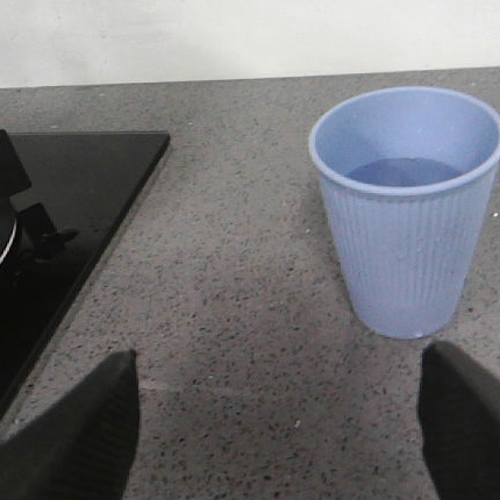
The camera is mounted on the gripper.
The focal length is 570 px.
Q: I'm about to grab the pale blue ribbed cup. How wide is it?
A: 73mm
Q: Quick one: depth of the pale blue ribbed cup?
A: 221mm
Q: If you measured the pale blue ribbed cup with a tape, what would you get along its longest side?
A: 117mm
